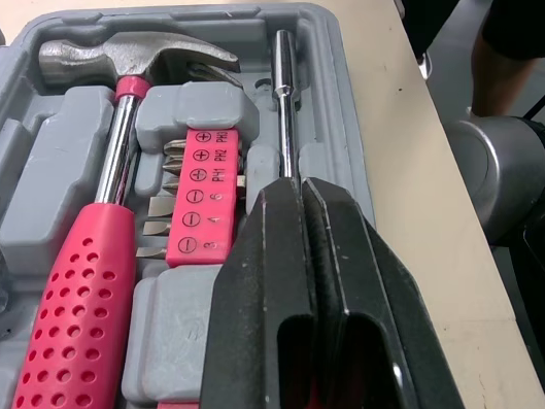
Prompt: Guess how far the pink bit holder at 201,194 is from the lens.
Response: Depth: 11.0 cm.

Prompt: Guess how far point 179,124 is from the lens.
Response: Depth: 12.4 cm.

Prompt: Guess how far point 150,264 is from the lens.
Response: Depth: 11.0 cm.

Prompt: Guess how far the hammer at 133,55 is from the lens.
Response: Depth: 14.5 cm.

Prompt: Guess how far point 272,249 is from the lens.
Response: Depth: 6.6 cm.

Prompt: Guess how far point 386,52 is from the lens.
Response: Depth: 17.3 cm.

Prompt: Point 423,137 is how far from the camera?
Response: Depth: 13.9 cm.

Prompt: Looking at this photo, what's the depth of point 332,223?
Response: Looks like 7.0 cm.

